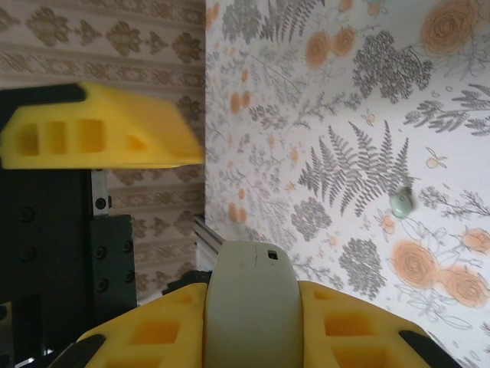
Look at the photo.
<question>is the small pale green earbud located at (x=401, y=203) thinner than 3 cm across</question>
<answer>Yes.</answer>
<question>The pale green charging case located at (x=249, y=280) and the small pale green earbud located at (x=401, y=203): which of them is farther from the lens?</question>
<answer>The small pale green earbud.</answer>
